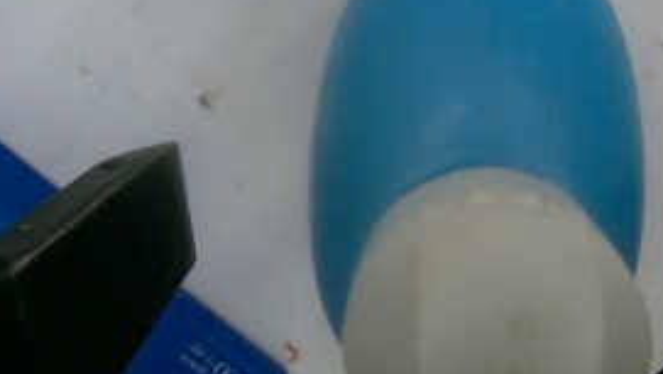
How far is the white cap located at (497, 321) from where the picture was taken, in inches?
2.0 in
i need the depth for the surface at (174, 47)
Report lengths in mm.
245 mm
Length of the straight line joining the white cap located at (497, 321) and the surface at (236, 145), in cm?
21.5 cm
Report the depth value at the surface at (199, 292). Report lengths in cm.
28.4 cm
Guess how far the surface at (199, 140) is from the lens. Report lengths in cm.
25.7 cm
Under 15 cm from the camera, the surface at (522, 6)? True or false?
True
